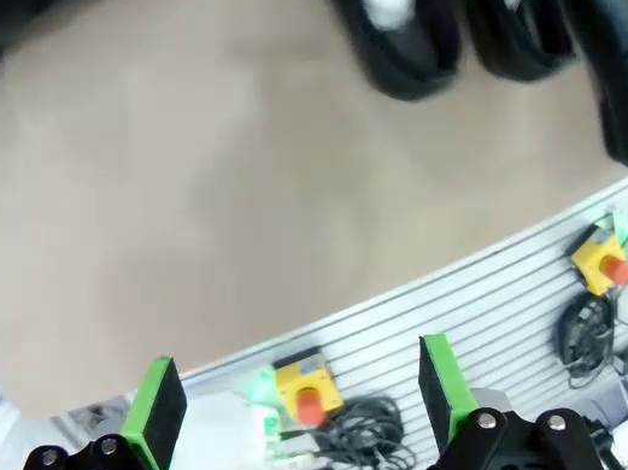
range the point at (266, 19) to the point at (216, 230) (centimetres)	19.7
the point at (216, 230) camera depth (centimetres)	40.0
closest between the point at (65, 35) and the point at (464, 329)	point at (65, 35)
the point at (446, 277) distance from viewpoint (centimetres)	60.0
how much farther the point at (236, 366) is than the point at (266, 19) (centimetres)	26.4
the point at (260, 59) depth estimate (centimetres)	35.4
the point at (260, 59) to the point at (236, 366) dist (centimetres)	43.1
